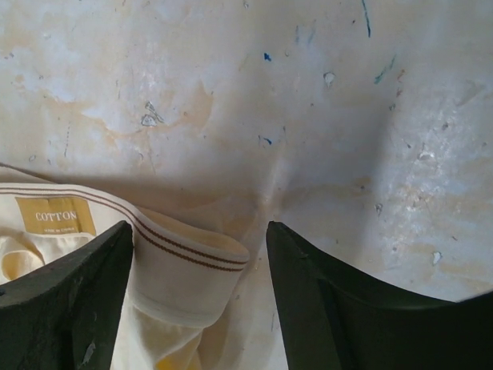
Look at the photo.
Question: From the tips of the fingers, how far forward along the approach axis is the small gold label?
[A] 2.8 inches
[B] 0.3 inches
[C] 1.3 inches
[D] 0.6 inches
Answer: C

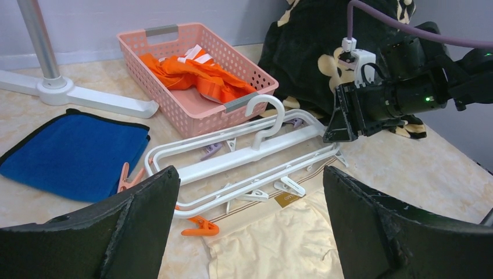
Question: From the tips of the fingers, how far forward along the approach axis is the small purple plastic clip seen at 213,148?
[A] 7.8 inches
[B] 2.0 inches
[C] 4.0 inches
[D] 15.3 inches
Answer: A

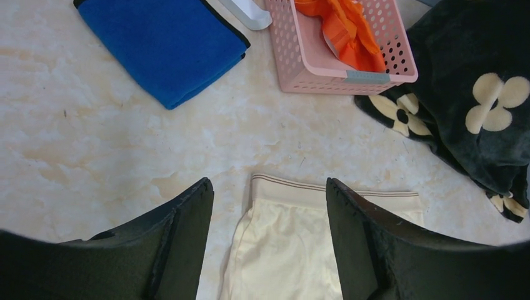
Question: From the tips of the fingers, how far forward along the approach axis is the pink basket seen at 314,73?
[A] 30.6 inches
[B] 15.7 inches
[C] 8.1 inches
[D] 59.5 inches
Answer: C

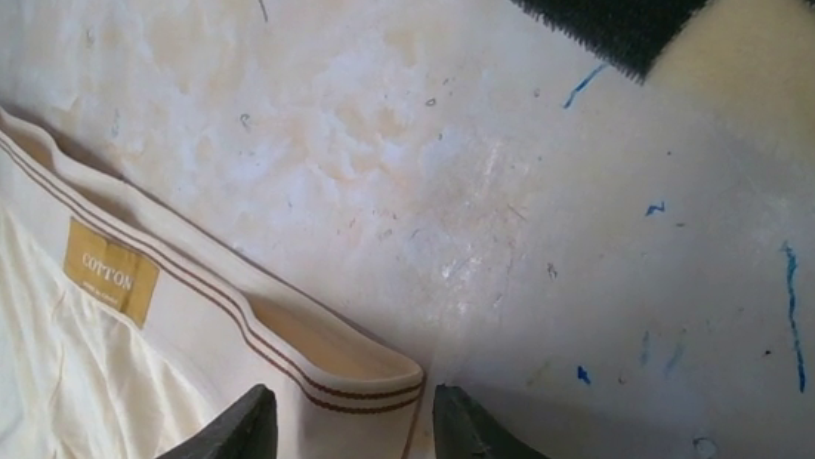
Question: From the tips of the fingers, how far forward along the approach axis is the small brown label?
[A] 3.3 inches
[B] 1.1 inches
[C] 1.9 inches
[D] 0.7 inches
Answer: A

